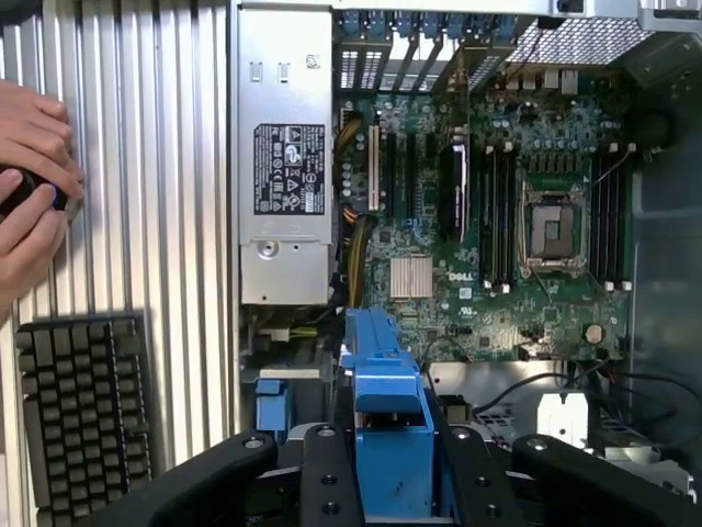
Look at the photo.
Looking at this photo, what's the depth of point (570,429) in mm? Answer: It's 397 millimeters away.
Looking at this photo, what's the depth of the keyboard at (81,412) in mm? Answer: It's 450 millimeters away.
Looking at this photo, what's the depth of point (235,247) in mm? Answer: It's 307 millimeters away.
